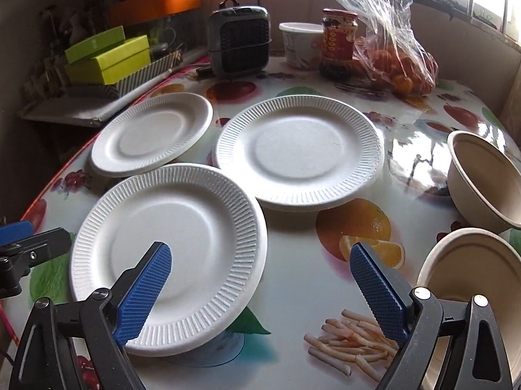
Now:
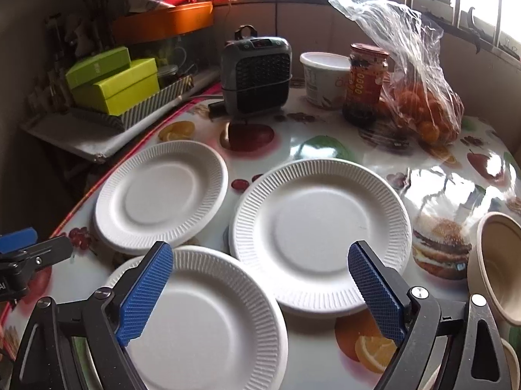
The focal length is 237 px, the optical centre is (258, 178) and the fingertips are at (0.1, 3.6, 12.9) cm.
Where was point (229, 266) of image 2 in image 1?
[211, 174]
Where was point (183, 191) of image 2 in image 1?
[172, 128]
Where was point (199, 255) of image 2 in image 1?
[184, 168]
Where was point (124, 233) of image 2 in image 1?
[118, 164]
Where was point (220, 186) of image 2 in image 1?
[205, 119]
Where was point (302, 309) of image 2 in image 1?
[281, 204]
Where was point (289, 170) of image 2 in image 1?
[268, 104]
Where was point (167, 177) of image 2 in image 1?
[158, 120]
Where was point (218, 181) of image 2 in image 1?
[204, 116]
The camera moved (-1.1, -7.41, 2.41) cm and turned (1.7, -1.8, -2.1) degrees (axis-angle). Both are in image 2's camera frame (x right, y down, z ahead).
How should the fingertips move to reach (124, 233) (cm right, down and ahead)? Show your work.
In image 1: (118, 164)
Lens distortion: too large to triangulate
Depth: about 22.0 cm
Right of the camera: about -14.4 cm
Down from the camera: about 5.9 cm
From the fingertips = (right, down, depth) - fingertips = (-14.4, 5.9, 22.0) - (0.1, 3.6, 12.9) = (-14.5, 2.3, 9.1) cm
Would closing now pinch that exact spot? no
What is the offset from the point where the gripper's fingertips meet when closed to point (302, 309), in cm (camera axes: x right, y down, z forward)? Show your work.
In image 1: (281, 204)
Lens distortion: too large to triangulate
Depth: about 15.8 cm
Right of the camera: about 3.4 cm
Down from the camera: about 10.1 cm
From the fingertips = (right, down, depth) - fingertips = (3.4, 10.1, 15.8) - (0.1, 3.6, 12.9) = (3.3, 6.5, 2.9) cm
Would closing now pinch that exact spot? no
